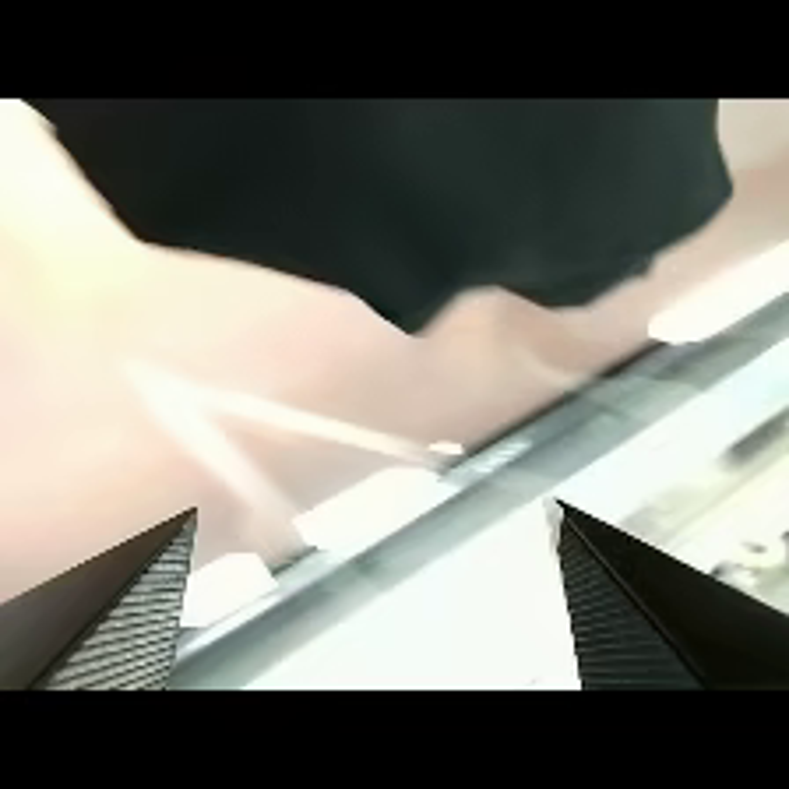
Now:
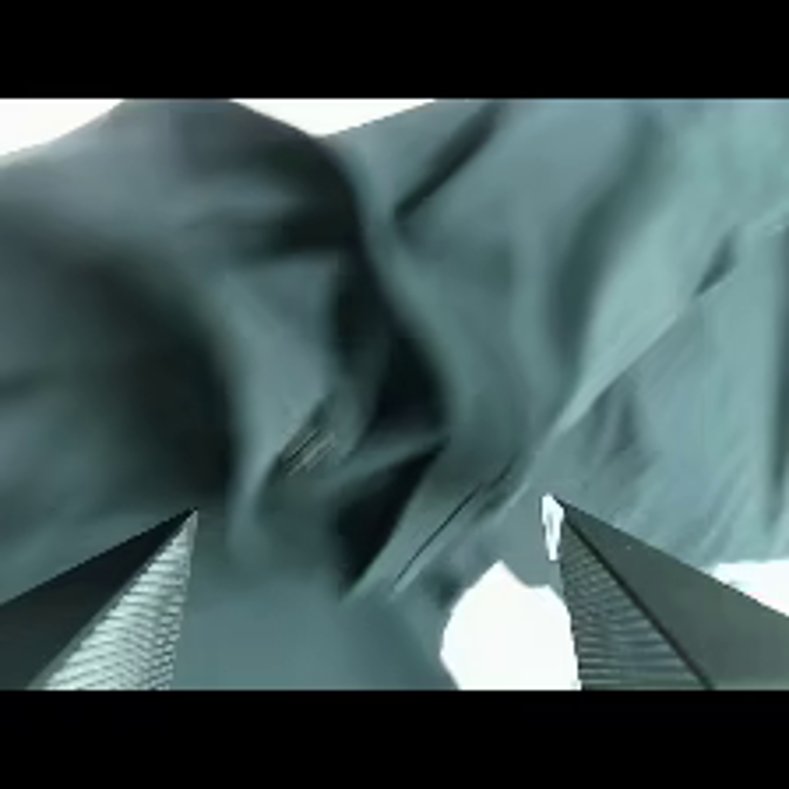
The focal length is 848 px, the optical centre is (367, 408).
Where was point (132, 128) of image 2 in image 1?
out of view
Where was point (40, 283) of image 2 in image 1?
out of view
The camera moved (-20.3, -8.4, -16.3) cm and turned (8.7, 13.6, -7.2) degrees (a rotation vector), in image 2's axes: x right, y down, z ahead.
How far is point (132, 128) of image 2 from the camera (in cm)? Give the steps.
Match in image 1: out of view, so can't triangulate
Depth by eye: about 20.4 cm
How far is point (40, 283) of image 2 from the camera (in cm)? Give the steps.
Match in image 1: out of view, so can't triangulate
Depth by eye: about 20.3 cm
